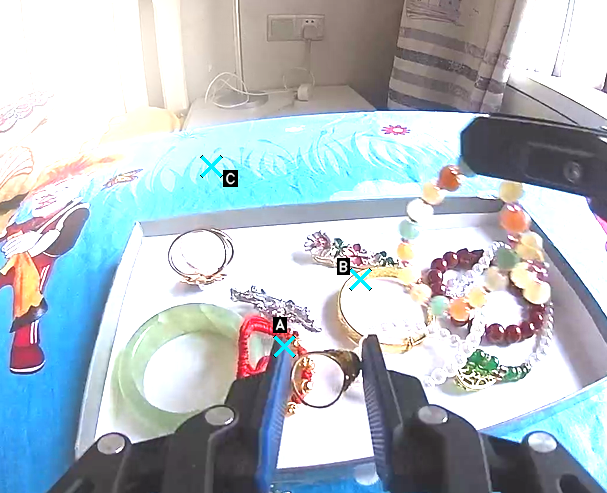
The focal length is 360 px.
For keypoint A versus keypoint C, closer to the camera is keypoint A.
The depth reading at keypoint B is 0.228m.
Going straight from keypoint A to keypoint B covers 0.123m.
